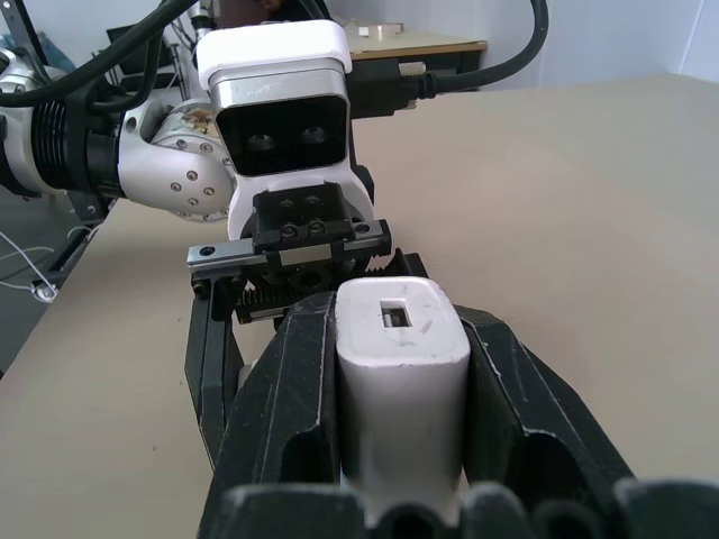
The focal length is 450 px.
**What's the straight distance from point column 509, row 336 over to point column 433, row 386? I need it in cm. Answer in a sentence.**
They're about 1.6 centimeters apart.

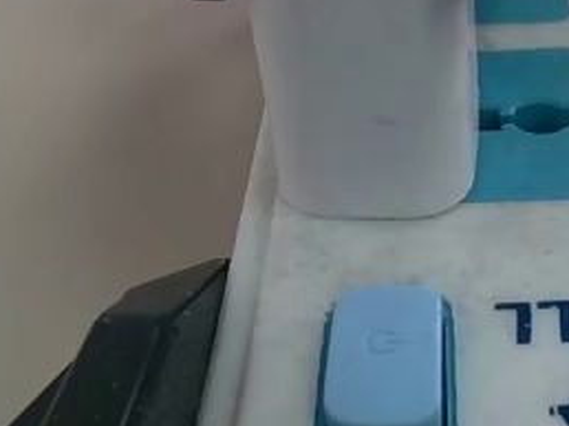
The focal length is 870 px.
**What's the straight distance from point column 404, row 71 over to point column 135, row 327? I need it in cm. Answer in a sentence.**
They're about 3.6 centimeters apart.

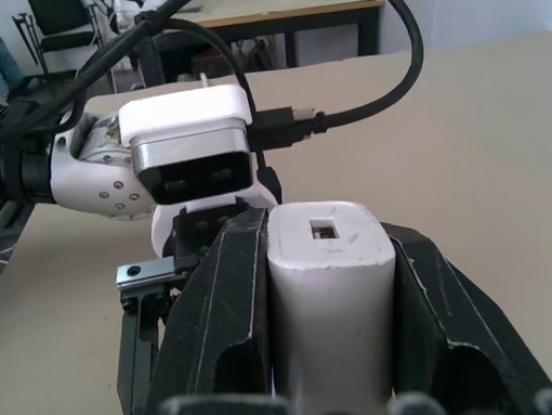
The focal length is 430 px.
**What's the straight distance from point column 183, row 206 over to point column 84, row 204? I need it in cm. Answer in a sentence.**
They're about 10.1 centimeters apart.

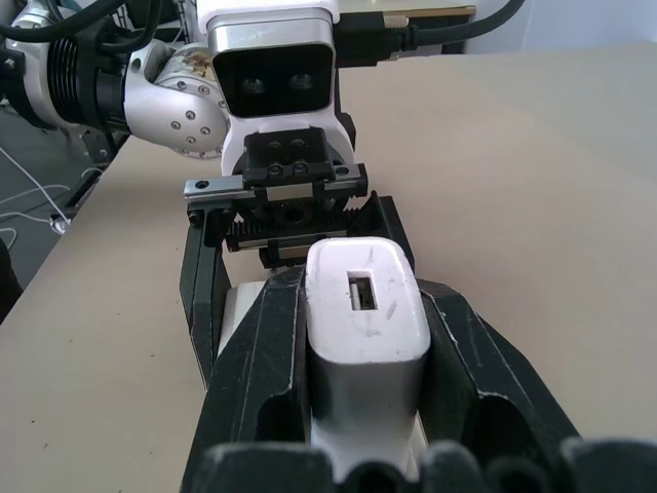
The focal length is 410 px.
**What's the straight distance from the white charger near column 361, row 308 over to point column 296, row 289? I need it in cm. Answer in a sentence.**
They're about 1.4 centimeters apart.

